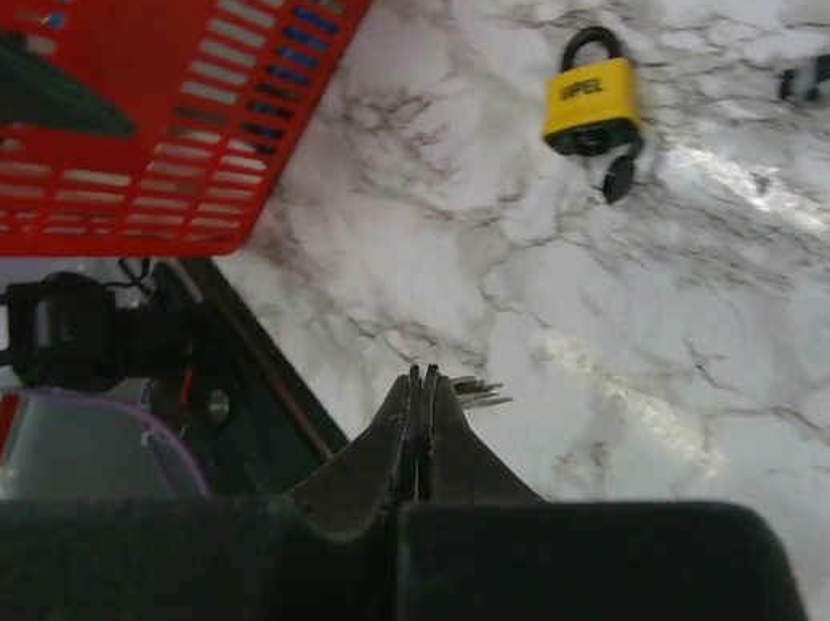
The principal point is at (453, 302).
Query: Please provide the camera-relative position of the padlock as an (x, y, z) triple in millimetres, using the convention x right, y down, z forward.
Result: 69, -91, 306
